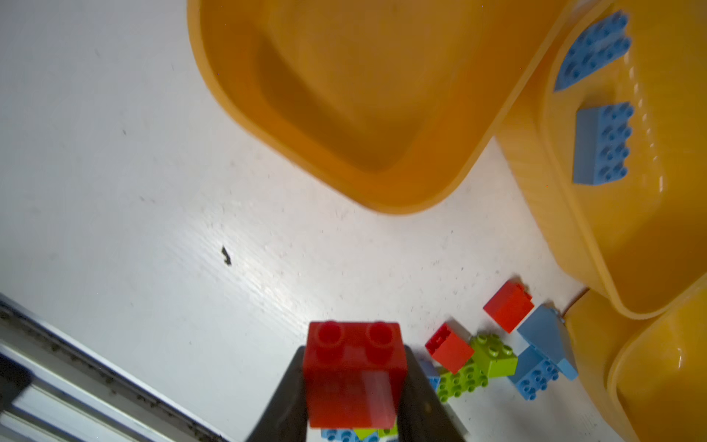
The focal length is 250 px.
I need to know if the surface at (394, 133) is closer than 350 mm to the camera.
yes
I need to know if the surface at (489, 367) is closer than 520 mm to the camera.
yes
I need to know if the surface at (94, 99) is closer than 67 mm to the camera.
no
I need to know if the surface at (513, 396) is closer than 620 mm to the camera.
yes
I need to know if the surface at (619, 183) is closer than 130 mm to the camera.
no
